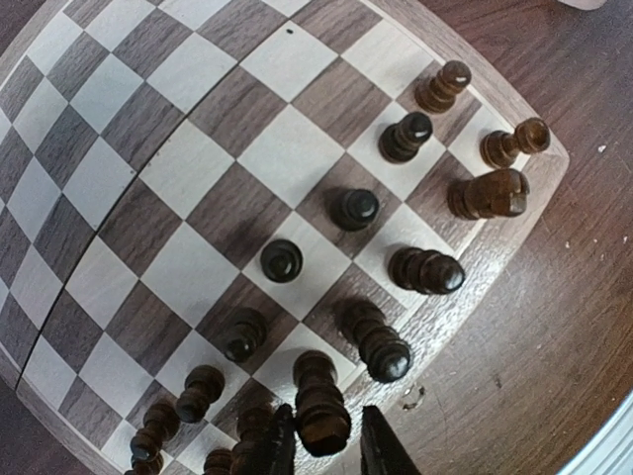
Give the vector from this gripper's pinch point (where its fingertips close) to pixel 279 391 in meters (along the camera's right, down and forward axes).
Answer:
(-0.020, 0.005, 0.033)

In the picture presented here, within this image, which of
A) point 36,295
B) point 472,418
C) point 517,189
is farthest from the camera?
point 472,418

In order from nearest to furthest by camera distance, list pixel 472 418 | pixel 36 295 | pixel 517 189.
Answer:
pixel 517 189 < pixel 36 295 < pixel 472 418

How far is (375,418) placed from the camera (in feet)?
0.269

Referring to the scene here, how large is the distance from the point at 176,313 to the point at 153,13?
13.8cm

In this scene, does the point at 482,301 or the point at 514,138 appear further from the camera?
the point at 482,301

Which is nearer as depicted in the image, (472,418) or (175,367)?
(175,367)

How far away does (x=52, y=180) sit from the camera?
0.377ft

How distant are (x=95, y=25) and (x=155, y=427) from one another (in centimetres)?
19.0

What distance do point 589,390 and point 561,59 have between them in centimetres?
22.5

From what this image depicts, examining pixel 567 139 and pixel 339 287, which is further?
pixel 567 139

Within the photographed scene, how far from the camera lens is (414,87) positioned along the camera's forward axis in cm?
12.6

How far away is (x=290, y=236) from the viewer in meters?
0.124

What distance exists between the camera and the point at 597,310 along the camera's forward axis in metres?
0.164

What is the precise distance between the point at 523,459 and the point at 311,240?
20.2 cm

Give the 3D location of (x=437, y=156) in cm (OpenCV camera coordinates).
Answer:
(4.6, -3.7, 12.8)

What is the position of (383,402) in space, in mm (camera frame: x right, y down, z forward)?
(25, 66, 131)

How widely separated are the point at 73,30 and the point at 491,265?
0.774 feet

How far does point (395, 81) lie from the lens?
125mm

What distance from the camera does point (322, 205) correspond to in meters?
0.125

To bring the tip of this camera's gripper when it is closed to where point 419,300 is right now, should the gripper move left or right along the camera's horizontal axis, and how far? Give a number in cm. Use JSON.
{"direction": "right", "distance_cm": 3.7}

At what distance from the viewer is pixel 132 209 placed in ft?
0.389

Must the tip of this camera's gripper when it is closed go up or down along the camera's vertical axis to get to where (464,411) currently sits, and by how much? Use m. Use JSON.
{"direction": "down", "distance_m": 0.037}

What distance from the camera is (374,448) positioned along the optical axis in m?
0.069

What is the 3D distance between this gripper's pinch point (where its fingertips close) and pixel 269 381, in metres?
0.040

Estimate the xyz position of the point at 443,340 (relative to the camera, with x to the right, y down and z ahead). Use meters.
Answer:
(0.050, 0.040, 0.132)

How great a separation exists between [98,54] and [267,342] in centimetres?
15.5
